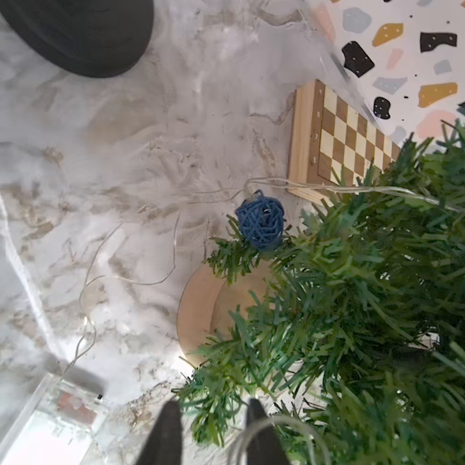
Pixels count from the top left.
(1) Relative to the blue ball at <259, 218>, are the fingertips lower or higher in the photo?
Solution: lower
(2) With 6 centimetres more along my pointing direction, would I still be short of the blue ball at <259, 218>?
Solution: yep
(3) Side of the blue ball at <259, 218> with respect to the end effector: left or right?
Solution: right
